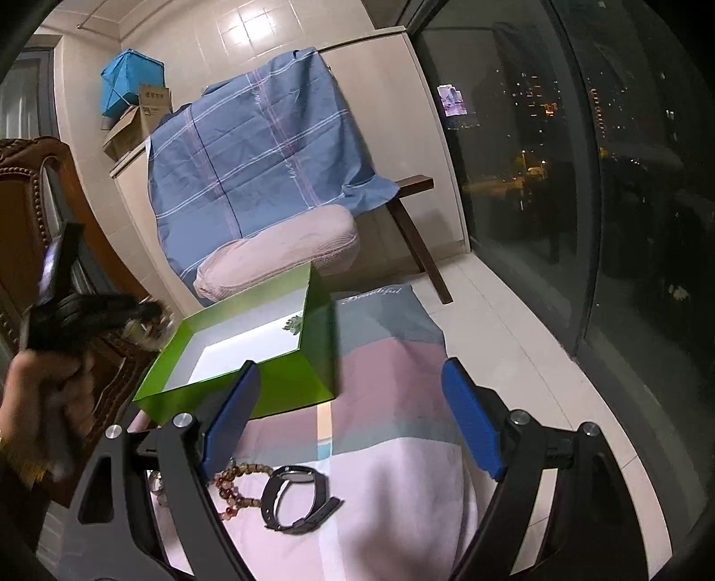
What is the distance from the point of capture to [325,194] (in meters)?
1.027

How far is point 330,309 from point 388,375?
15.7cm

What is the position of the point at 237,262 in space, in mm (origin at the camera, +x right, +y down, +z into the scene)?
(-258, -64, 576)

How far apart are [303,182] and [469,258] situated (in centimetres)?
82.0

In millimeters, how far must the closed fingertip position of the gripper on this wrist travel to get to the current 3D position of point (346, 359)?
179

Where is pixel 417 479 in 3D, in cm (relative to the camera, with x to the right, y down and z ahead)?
(4.7, 14.1, 16.6)

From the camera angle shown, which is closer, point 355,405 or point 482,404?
point 482,404

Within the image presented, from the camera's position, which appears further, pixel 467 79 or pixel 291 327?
pixel 467 79

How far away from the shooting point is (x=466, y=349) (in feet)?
2.575

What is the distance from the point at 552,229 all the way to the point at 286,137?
0.969 m

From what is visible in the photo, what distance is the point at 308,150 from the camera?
96.3 cm

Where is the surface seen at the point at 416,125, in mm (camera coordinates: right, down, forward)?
(256, -670, 955)

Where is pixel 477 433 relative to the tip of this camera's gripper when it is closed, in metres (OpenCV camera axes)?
(0.039, 0.010, -0.054)

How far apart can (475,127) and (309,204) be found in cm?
69.7

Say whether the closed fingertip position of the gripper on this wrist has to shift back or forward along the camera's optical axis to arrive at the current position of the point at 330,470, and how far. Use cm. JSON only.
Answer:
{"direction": "forward", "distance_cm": 6.4}

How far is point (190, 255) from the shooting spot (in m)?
0.970

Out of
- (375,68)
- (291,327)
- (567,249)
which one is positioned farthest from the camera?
(375,68)

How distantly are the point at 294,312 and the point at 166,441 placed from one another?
1.234 feet

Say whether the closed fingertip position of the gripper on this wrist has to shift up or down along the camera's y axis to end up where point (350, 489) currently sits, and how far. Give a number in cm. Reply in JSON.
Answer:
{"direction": "down", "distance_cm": 11.7}

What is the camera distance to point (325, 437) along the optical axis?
226 mm

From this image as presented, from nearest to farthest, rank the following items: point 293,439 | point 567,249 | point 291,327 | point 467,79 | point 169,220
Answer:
point 293,439, point 291,327, point 567,249, point 467,79, point 169,220

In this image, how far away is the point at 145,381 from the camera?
29.4 cm

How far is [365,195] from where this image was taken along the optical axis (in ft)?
2.917

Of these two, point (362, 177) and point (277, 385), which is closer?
point (277, 385)

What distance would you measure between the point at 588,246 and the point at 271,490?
671 millimetres

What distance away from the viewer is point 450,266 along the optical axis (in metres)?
1.216

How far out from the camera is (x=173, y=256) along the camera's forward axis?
37.52 inches
